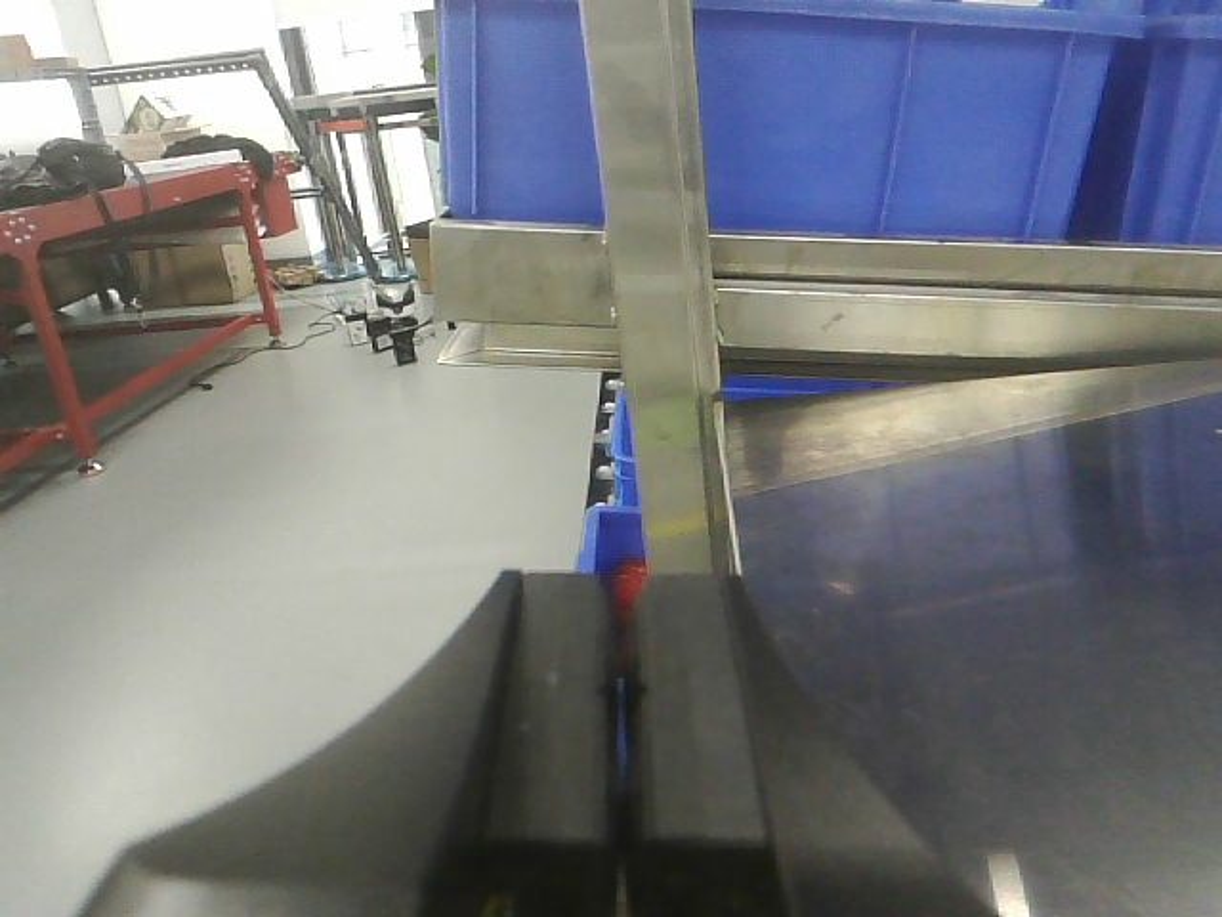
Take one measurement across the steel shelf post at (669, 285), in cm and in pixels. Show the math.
True span ≈ 6.4 cm
Edge pixels: (613, 290), (714, 282)
Apparent span = √((714 − 613)² + (290 − 282)²) = 101 px
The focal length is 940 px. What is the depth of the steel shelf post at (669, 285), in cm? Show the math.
Depth = focal length × true span ÷ apparent span = 940 × 6.4 ÷ 101 = 59.6 cm
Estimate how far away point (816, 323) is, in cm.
61.2
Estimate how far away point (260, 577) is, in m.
2.087
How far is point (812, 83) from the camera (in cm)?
62.6
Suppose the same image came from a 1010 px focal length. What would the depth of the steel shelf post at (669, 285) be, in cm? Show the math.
Depth = focal length × true span ÷ apparent span = 1010 × 6.4 ÷ 101 = 64.0 cm
